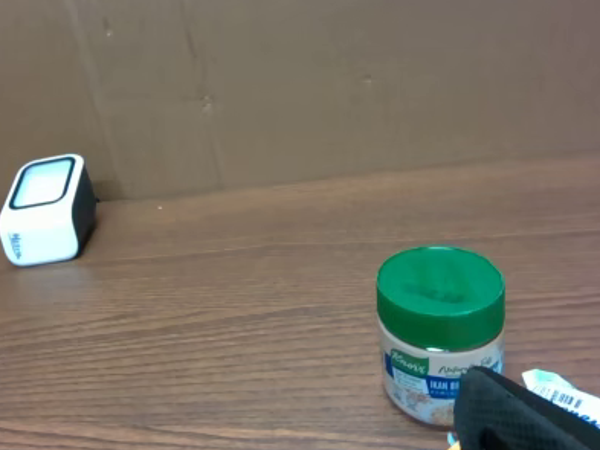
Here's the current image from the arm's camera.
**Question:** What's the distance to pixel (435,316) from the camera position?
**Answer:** roughly 26.5 cm

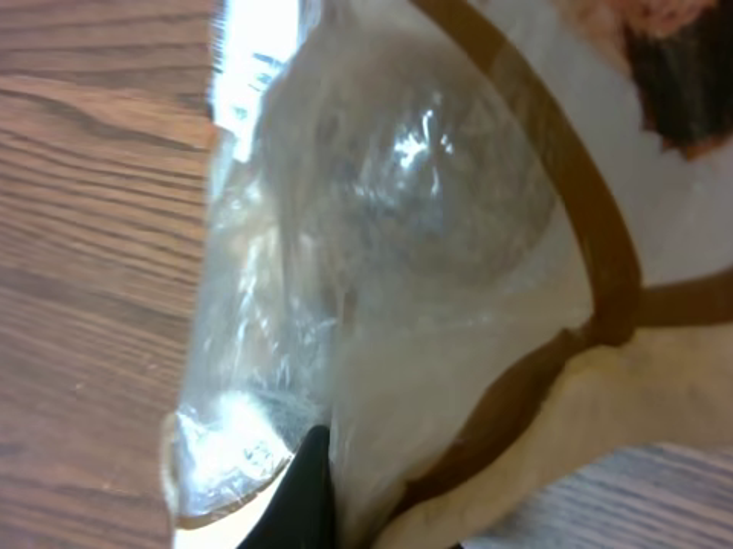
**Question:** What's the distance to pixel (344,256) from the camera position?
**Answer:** roughly 13.0 cm

